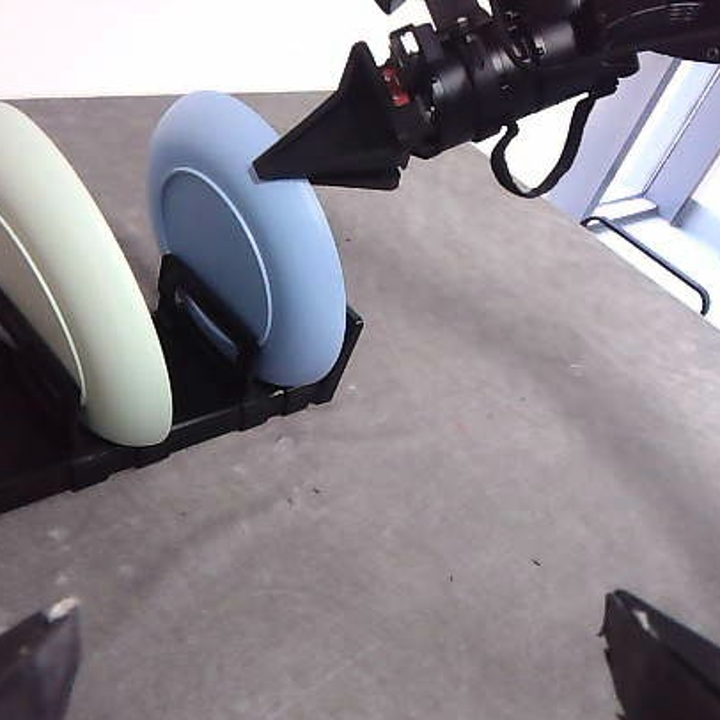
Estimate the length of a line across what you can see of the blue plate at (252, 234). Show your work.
Physical size ≈ 18.2 cm
Edges: (166, 112), (333, 366)
Size in the image = √((333 - 166)² + (366 - 112)²) = 304 px
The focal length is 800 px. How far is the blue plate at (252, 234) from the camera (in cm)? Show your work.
Distance = focal length · physical size / size in the image = 800 · 18.2 / 304 = 47.9 cm
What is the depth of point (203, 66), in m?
0.937
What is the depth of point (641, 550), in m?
0.623
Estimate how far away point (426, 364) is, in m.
0.710
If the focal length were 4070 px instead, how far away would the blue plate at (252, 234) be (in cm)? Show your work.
Distance = focal length · physical size / size in the image = 4070 · 18.2 / 304 = 243.7 cm
